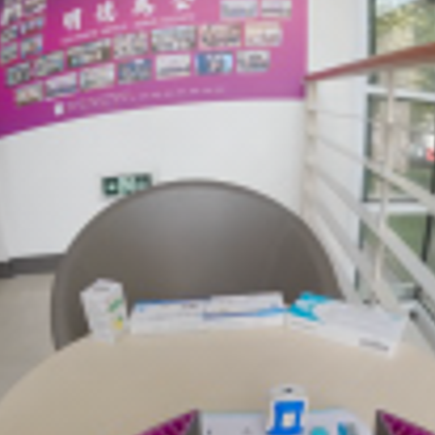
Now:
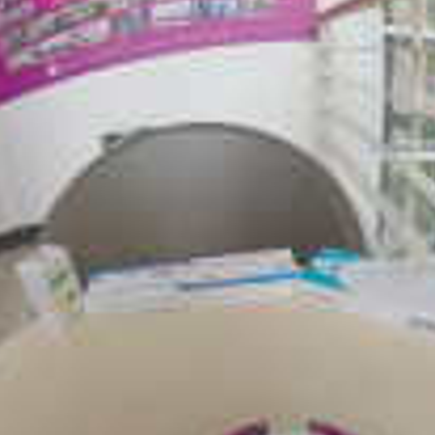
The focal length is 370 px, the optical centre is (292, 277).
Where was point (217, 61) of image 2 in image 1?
[213, 115]
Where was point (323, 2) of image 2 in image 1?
[312, 63]
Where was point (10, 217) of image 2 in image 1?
[8, 247]
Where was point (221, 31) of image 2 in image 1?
[218, 87]
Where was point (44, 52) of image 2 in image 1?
[51, 90]
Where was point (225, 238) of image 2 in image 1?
[220, 283]
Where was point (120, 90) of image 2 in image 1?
[121, 136]
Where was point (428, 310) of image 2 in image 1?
[374, 334]
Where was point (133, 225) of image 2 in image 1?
[140, 267]
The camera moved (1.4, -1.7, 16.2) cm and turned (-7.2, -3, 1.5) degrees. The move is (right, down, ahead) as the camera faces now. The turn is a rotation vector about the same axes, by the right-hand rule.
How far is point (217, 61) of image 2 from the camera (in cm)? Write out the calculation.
Same point in image 1: (213, 115)
Lens distortion: too large to triangulate
Estimated depth ≈ 174.3 cm
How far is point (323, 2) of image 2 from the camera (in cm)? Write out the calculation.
Same point in image 1: (312, 63)
Lens distortion: too large to triangulate
Estimated depth ≈ 159.3 cm
